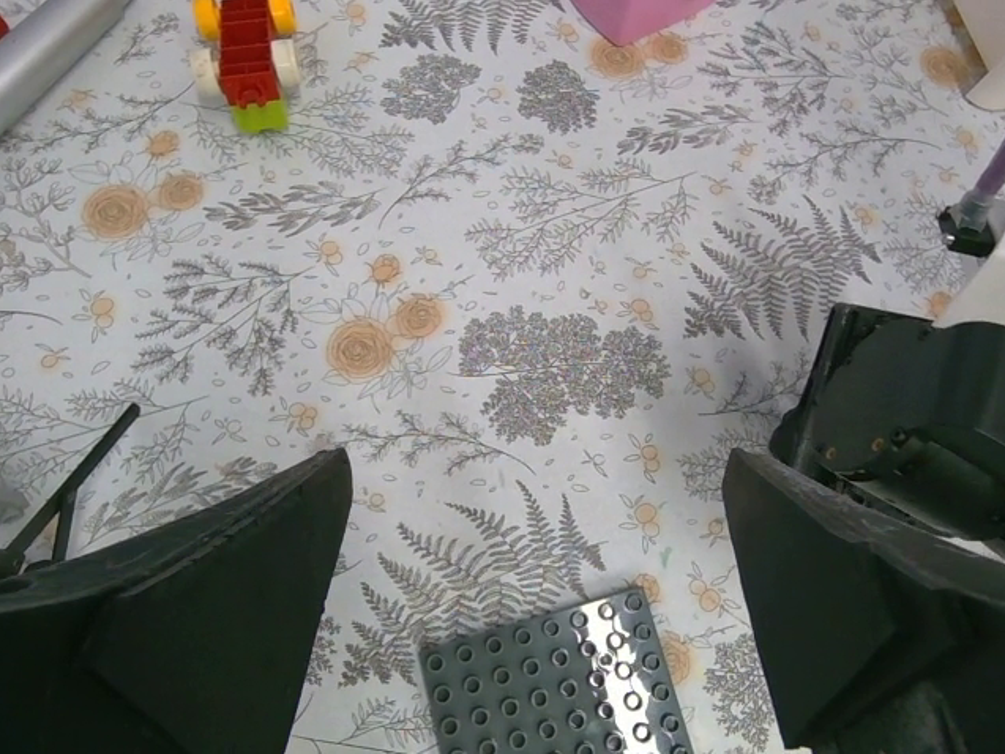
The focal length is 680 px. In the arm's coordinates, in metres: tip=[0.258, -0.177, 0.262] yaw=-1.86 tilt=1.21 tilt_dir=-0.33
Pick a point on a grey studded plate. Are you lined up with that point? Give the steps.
Grey studded plate: at (546, 686)
Spot straight below the gripper: (491, 559)
Gap right in the picture: about 0.031 m
Gap up in the picture: about -0.066 m
Picture right, in the arm's axes = (cos(yaw), sin(yaw)) = (cos(-1.86), sin(-1.86)) = (-0.285, -0.958)
Picture up, in the arm's axes = (-sin(yaw), cos(yaw)) = (0.958, -0.285)
Move = gap right * picture right + gap up * picture up = 0.031 * (-0.285, -0.958) + (-0.066) * (0.958, -0.285) = (-0.072, -0.011) m
Target = tip + move = (0.258, -0.177) + (-0.072, -0.011) = (0.186, -0.188) m
Distance to move = sqrt((-0.072)^2 + (-0.011)^2) = 0.073 m
Lined up (within 0.02 m)? 0.073 >= 0.02, so no
